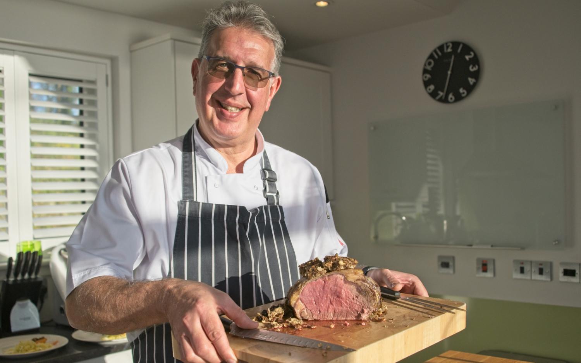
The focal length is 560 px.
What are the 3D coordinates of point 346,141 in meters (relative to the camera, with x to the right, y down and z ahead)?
(0.40, -0.28, 3.98)

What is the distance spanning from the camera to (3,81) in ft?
9.49

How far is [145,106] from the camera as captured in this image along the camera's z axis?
3.23 metres

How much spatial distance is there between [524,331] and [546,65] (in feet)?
4.84

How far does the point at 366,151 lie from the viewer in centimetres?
385

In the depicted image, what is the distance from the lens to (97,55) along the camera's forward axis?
10.5 feet

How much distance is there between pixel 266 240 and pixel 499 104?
217cm

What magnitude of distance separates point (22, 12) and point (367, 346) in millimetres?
2666

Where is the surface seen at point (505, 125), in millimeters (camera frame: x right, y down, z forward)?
(1223, -316, 3182)

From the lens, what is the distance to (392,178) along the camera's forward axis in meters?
3.67

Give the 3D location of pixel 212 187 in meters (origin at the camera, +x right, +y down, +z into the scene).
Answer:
(-0.21, 0.02, 1.54)

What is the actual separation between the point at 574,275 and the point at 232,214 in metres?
2.22

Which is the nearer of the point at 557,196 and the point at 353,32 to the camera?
the point at 557,196

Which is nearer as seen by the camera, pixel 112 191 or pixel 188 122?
pixel 112 191

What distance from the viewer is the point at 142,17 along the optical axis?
331cm

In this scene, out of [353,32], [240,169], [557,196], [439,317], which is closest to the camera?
[439,317]

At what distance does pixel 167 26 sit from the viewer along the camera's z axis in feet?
11.4

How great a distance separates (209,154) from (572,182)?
2.21 meters

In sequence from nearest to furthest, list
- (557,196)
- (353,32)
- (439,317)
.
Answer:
1. (439,317)
2. (557,196)
3. (353,32)

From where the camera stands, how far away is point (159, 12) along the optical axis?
126 inches

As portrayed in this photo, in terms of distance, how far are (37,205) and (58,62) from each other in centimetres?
79

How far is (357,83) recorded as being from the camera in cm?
391

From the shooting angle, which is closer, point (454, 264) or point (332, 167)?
point (454, 264)
